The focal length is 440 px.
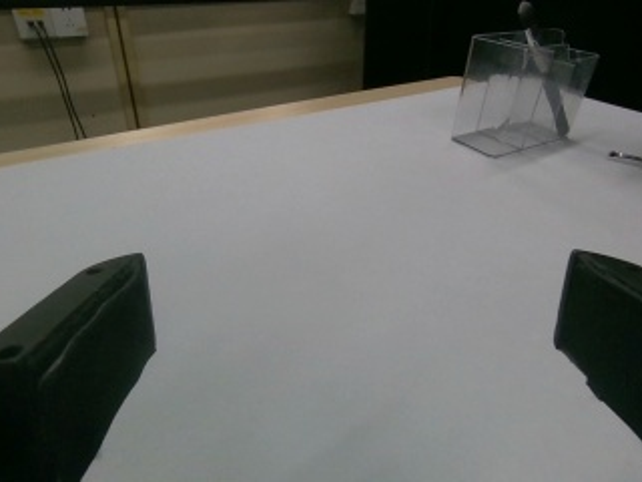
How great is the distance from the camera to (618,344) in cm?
7.8

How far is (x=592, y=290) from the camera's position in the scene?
0.083 meters

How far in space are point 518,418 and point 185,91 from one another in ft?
5.167

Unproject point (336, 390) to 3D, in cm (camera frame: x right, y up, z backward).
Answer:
(0.7, -6.9, -20.1)

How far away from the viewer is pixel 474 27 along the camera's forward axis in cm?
127.9

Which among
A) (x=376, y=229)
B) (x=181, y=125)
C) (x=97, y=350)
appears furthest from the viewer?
(x=181, y=125)

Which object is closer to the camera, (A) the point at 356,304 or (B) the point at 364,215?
(A) the point at 356,304

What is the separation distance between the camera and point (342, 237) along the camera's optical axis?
301 millimetres

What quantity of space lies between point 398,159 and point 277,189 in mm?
126

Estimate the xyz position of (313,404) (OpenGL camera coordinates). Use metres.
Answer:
(-0.003, -0.073, -0.194)

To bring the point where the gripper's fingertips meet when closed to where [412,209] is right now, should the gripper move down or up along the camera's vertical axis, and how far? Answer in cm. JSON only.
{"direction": "up", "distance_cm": 3.1}

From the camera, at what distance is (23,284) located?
24.6 cm

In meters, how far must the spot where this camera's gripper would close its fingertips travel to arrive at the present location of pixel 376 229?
0.200

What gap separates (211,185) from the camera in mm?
351

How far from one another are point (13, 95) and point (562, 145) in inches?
54.32

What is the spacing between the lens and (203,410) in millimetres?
188

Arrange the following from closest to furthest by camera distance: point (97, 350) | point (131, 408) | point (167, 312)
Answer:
point (97, 350) < point (131, 408) < point (167, 312)

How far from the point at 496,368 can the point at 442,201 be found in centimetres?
16.3

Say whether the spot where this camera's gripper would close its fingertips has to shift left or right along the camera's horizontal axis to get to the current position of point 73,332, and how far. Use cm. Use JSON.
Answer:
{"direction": "left", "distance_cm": 4.4}

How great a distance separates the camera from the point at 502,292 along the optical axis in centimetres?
26.3

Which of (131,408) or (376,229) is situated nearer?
(131,408)

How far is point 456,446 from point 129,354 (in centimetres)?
15.1

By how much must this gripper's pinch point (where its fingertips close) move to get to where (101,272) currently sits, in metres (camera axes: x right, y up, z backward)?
(-0.048, 0.002, 0.033)

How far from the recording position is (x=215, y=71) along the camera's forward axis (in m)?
1.561

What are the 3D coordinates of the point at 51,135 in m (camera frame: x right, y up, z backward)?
(-0.826, 0.322, -1.308)

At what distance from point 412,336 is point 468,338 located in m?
0.030

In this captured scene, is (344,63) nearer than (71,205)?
No
